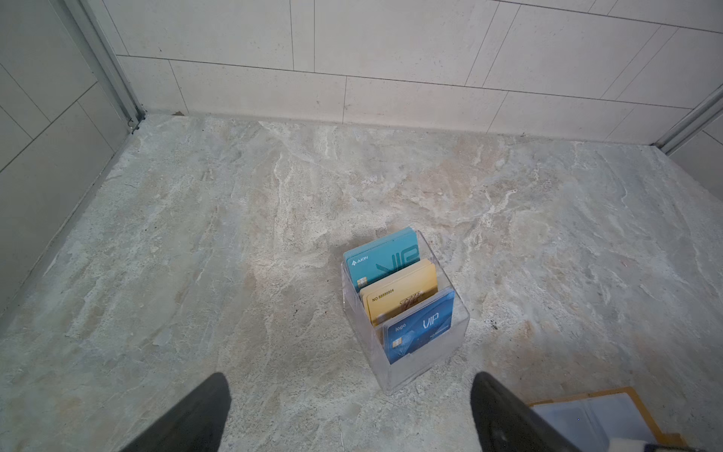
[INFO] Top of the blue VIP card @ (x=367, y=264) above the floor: 7.5 cm
